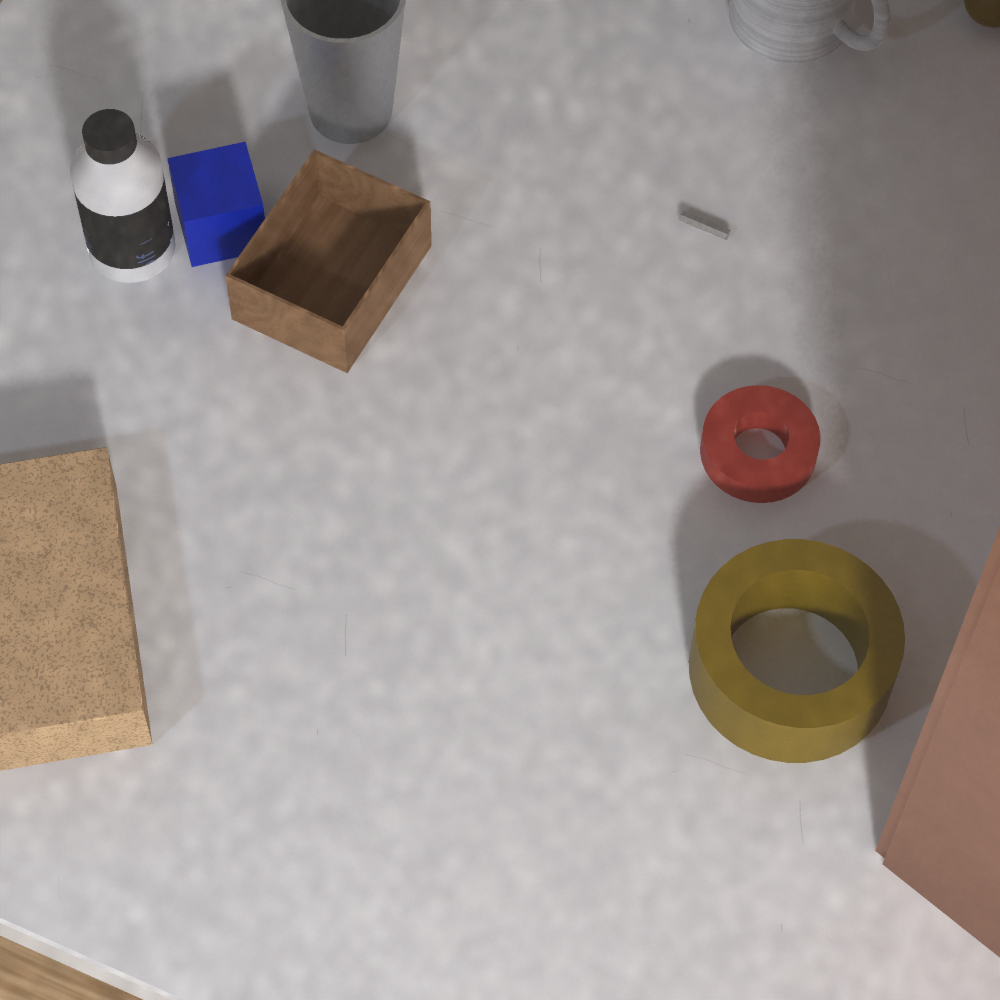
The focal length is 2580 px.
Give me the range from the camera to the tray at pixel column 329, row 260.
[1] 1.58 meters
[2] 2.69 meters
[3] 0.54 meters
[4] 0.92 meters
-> 1
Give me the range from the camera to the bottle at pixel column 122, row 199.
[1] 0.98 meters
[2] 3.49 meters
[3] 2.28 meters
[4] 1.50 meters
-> 4
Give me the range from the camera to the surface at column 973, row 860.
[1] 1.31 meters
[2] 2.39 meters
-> 1
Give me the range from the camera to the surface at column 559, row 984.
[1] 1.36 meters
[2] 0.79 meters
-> 1
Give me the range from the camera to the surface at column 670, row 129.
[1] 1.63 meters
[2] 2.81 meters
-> 1
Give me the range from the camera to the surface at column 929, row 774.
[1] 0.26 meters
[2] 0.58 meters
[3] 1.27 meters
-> 3
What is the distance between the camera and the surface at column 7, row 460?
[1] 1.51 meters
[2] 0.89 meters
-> 1
